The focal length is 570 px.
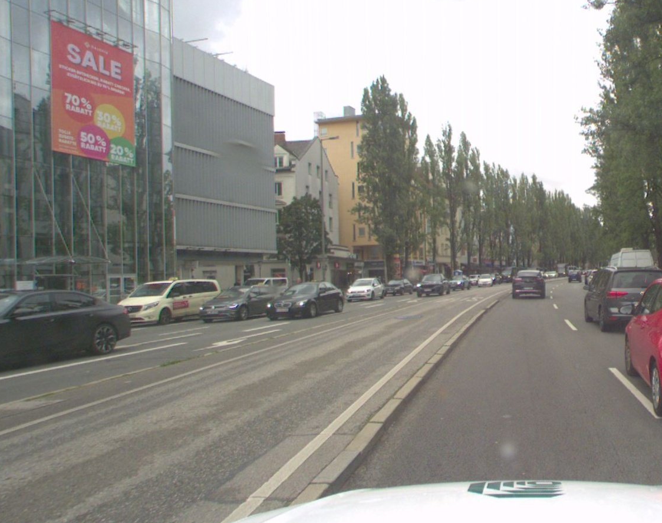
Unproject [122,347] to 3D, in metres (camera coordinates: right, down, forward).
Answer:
(-4.48, 1.99, 15.40)

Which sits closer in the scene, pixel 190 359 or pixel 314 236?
pixel 190 359

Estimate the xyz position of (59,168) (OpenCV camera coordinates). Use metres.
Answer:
(-13.19, -4.79, 35.58)

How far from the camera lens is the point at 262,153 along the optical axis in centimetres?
5865

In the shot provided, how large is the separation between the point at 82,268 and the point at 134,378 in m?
28.7

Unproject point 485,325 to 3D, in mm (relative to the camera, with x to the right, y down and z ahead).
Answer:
(4252, 1760, 15317)

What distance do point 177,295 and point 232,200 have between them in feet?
93.1

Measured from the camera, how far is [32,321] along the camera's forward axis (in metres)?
13.6

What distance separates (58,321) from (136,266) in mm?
25894

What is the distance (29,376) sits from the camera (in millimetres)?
11852

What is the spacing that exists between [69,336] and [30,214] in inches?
877

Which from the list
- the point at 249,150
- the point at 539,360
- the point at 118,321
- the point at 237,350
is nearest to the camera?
the point at 539,360

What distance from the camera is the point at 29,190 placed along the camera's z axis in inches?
1347

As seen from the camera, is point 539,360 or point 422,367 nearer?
point 422,367

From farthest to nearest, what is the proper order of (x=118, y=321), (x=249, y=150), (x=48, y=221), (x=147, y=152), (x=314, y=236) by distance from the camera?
1. (x=314, y=236)
2. (x=249, y=150)
3. (x=147, y=152)
4. (x=48, y=221)
5. (x=118, y=321)

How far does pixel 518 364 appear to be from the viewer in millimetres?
8684

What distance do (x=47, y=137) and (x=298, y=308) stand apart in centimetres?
1860

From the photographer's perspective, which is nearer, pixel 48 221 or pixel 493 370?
pixel 493 370

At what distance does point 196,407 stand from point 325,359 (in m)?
3.33

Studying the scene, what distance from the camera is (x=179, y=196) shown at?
164ft

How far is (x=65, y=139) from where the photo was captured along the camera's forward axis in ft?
118

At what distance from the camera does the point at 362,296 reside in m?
39.7

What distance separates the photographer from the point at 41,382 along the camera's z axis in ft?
36.2
